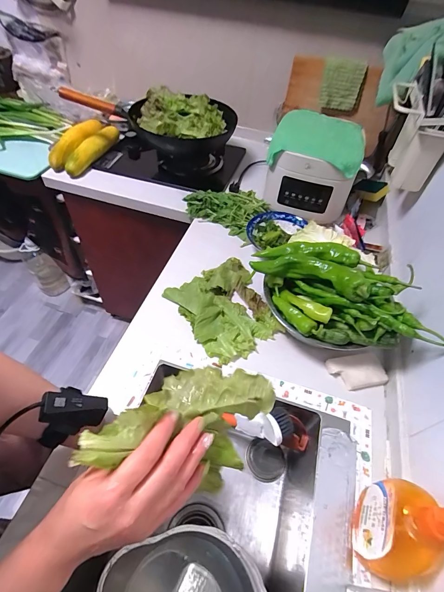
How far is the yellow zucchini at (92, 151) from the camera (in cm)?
101.5
